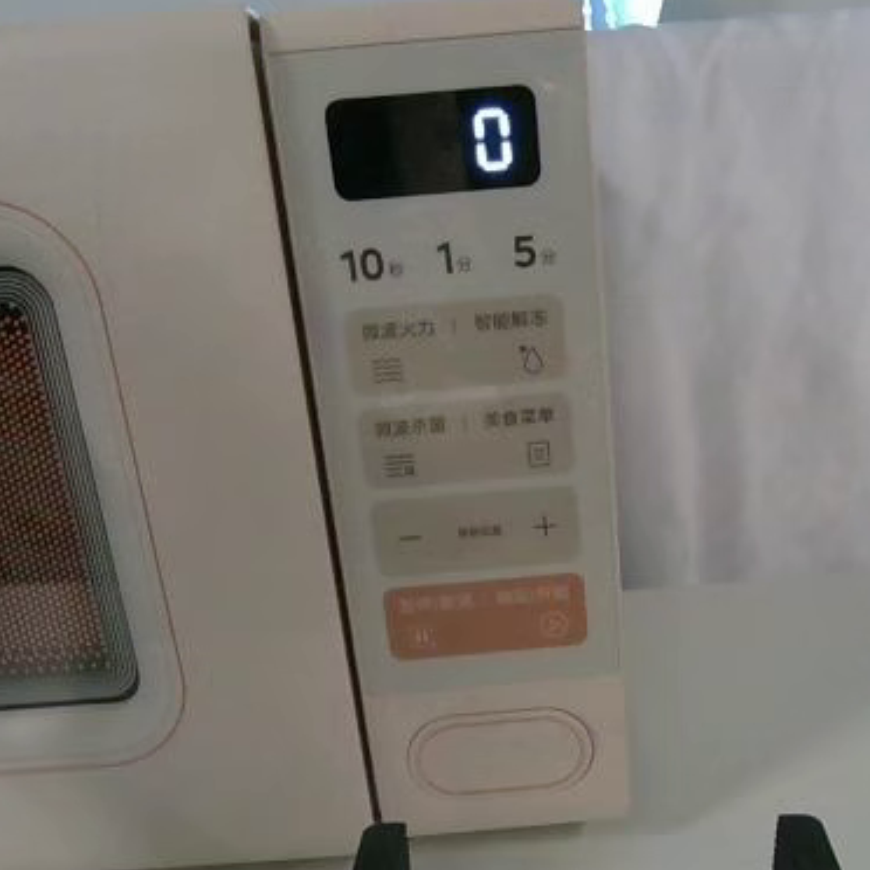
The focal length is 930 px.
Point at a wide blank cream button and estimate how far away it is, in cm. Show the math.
Location: (506, 754)
Endpoints: (407, 759), (593, 744)
Size in pixels = √((593 − 407)² + (759 − 744)²) = 187 px
Actual size ≈ 5.8 cm
Distance = focal length × actual size ÷ size in pixels = 930 × 5.8 ÷ 187 = 28.8 cm
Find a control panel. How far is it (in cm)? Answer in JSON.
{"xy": [468, 351], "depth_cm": 24.5}
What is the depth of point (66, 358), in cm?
24.5
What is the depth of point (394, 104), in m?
0.224
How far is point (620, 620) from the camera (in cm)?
27.3
